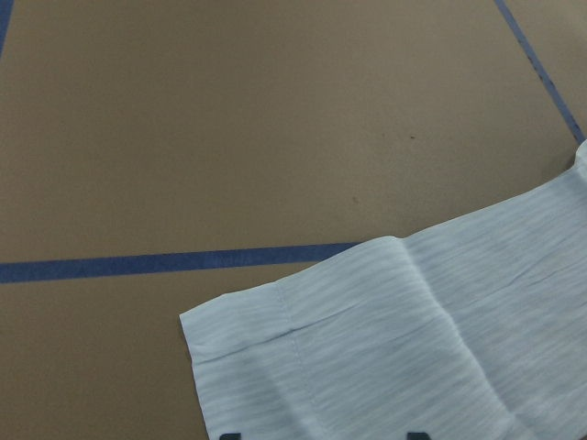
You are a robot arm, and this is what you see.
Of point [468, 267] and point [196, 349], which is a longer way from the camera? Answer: point [468, 267]
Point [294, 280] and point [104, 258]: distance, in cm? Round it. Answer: 9
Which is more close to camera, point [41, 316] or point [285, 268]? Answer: point [41, 316]
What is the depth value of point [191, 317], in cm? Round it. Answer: 20
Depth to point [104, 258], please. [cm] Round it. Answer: 21
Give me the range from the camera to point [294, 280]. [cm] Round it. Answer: 22
